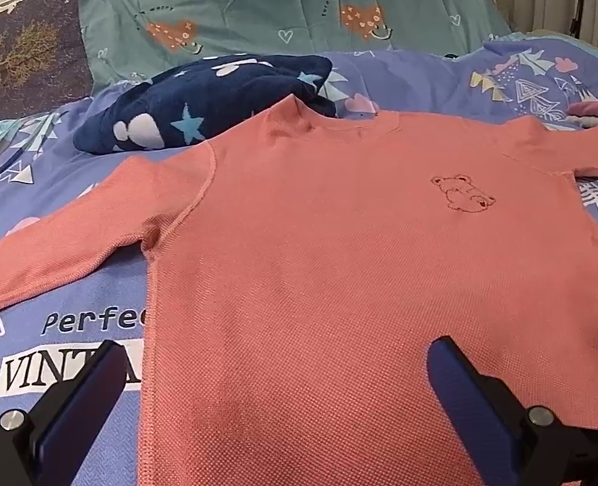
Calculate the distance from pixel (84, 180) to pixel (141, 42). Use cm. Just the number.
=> 74.4
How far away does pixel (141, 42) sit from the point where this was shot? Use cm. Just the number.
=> 86.5
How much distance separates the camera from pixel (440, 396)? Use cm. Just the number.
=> 10.5
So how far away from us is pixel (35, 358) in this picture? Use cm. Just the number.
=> 17.8
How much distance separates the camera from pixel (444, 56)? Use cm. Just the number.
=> 99.6
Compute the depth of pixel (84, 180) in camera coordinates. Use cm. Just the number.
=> 36.5
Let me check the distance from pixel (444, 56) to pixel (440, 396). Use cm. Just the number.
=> 118.6
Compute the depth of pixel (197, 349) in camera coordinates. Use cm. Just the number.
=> 18.6
